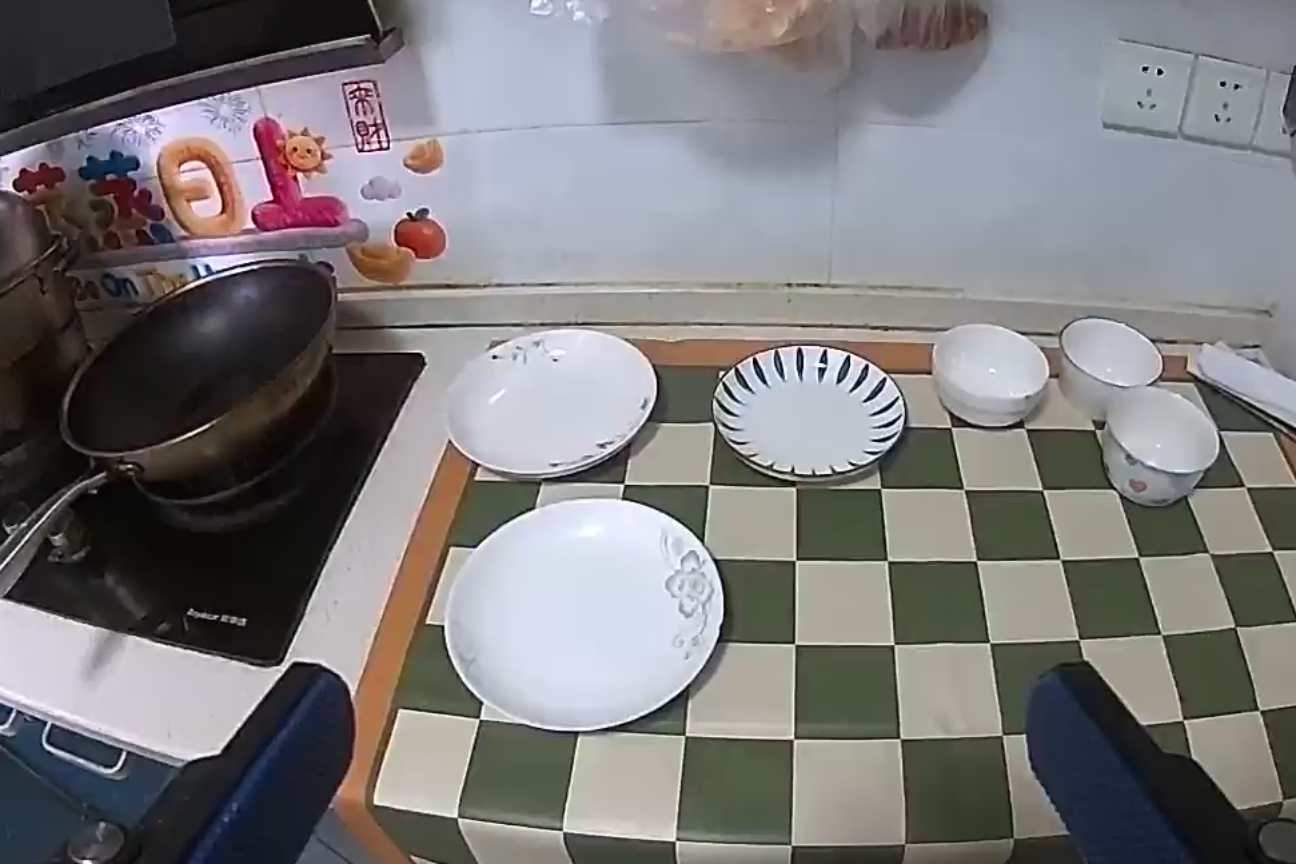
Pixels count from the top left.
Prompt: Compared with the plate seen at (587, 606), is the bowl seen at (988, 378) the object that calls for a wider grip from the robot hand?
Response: no

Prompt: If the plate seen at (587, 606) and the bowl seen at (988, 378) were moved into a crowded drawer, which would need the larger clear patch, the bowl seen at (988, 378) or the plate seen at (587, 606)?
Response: the plate

